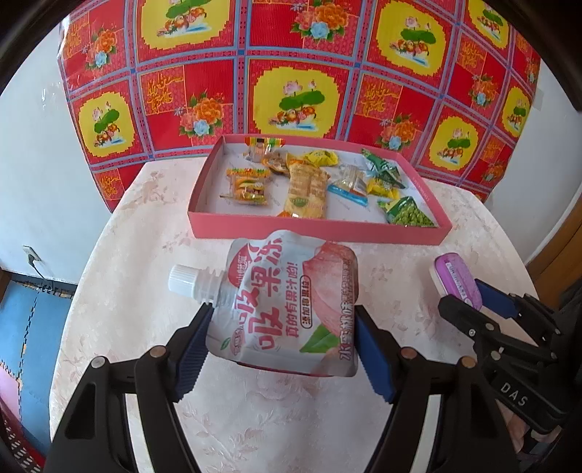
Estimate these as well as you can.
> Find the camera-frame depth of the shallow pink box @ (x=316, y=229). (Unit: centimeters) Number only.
19.3
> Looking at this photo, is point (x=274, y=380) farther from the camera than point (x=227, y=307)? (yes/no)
yes
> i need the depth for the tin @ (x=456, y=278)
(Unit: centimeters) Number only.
13.1
